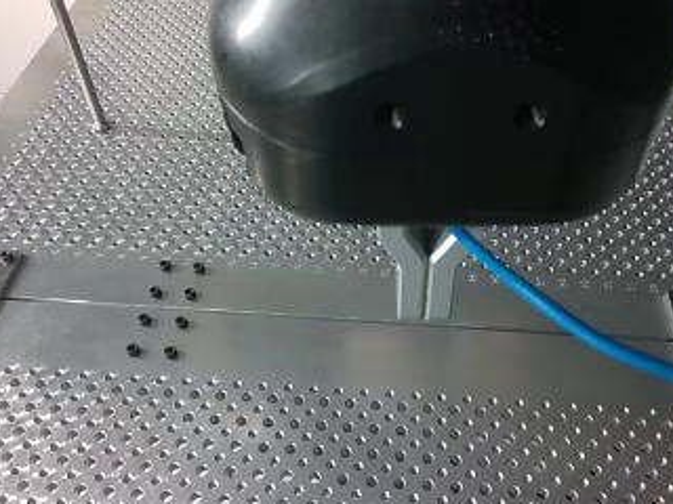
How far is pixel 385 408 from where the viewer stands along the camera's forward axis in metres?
0.484

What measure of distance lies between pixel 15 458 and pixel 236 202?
293 mm

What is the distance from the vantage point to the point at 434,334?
0.528 meters

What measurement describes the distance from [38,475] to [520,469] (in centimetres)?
34.0

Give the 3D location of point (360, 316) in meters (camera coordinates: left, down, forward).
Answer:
(-0.021, 0.055, 0.543)

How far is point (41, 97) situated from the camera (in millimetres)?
766

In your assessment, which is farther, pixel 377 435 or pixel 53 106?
pixel 53 106

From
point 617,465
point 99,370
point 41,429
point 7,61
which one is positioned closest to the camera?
point 617,465

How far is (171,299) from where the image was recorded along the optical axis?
1.843 ft

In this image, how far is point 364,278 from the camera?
57.2 centimetres

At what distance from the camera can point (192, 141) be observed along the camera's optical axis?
70.7cm

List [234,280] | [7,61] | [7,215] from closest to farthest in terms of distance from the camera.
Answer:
[234,280], [7,215], [7,61]

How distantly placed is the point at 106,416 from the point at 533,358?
0.335 metres

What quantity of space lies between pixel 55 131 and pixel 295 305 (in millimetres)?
364

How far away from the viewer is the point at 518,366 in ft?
1.658

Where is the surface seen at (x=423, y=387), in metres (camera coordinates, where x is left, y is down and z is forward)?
(-0.068, 0.107, 0.495)

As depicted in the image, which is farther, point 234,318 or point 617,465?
point 234,318

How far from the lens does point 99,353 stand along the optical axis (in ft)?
1.725

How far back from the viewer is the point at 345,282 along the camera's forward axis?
56.9 cm

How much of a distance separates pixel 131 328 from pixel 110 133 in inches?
10.74

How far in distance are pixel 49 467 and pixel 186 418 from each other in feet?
0.316

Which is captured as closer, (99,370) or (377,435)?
(377,435)

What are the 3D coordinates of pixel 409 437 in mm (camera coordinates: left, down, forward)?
(-54, 138, 467)
